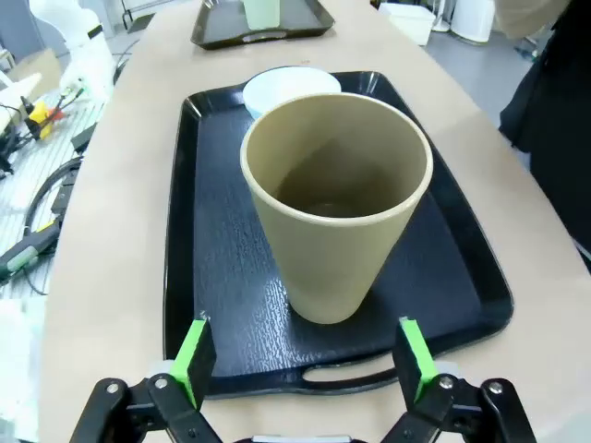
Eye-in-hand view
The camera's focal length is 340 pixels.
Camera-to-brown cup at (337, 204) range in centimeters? 23.7 cm
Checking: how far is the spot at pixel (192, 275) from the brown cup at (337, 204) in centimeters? 14.7 cm
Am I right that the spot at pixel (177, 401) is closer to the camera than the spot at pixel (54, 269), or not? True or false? true
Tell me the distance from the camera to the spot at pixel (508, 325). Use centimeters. 25.3 cm
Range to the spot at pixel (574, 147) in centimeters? 28.8 cm
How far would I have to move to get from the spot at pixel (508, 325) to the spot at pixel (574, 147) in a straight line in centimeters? 22.9 cm
